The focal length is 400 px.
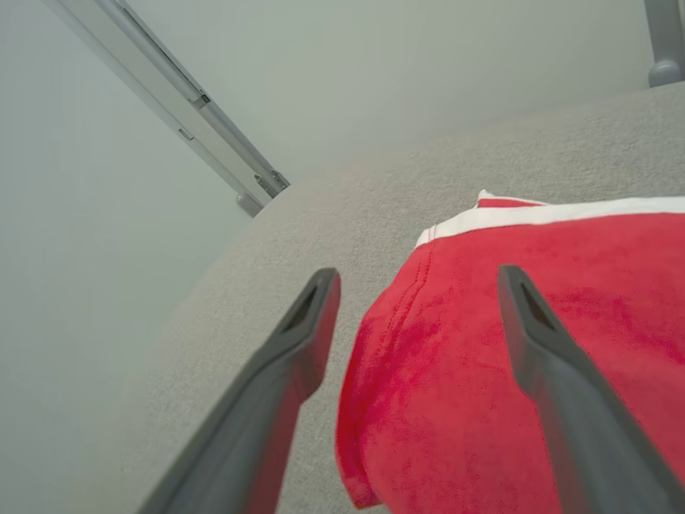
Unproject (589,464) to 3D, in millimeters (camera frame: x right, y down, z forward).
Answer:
(37, 31, 55)

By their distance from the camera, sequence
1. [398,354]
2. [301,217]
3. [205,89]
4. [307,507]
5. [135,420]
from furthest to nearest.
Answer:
[205,89] > [301,217] > [135,420] > [307,507] > [398,354]

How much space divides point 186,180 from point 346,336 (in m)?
0.956

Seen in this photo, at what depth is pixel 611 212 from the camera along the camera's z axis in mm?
150

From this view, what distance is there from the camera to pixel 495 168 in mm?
309

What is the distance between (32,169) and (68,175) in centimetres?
6.1

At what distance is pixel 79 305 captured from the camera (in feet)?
3.143

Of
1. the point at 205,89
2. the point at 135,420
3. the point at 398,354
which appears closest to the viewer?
the point at 398,354

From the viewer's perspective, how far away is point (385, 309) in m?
0.193

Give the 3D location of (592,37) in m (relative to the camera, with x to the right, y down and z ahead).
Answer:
(0.347, -0.308, 0.495)

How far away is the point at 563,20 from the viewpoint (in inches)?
19.72

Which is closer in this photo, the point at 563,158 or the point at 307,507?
the point at 307,507

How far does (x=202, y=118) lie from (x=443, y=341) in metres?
1.121

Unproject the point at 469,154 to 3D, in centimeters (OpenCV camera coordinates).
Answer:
(11.8, -9.6, 35.5)

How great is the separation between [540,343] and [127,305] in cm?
109.0

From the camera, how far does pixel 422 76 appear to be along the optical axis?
704 millimetres

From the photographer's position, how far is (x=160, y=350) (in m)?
0.487

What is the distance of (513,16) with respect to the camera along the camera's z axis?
53.6 centimetres

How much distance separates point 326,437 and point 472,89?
24.84 inches

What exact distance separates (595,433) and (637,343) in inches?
3.24

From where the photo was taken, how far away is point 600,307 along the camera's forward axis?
0.129m

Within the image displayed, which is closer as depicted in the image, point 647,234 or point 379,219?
point 647,234

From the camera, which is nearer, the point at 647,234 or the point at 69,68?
the point at 647,234
